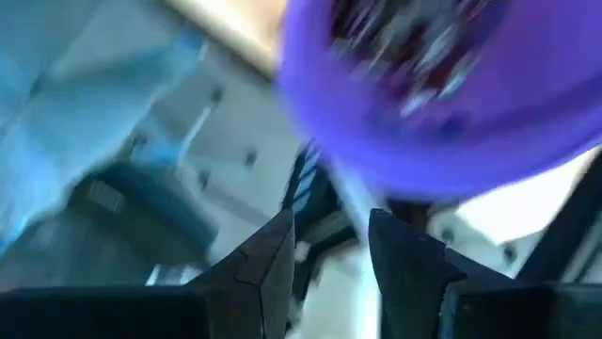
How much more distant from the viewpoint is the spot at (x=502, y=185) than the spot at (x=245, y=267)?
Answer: 0.098 m.
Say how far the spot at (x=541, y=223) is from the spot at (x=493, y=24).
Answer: 0.256 m.
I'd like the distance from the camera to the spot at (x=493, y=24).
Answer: 0.188 m.
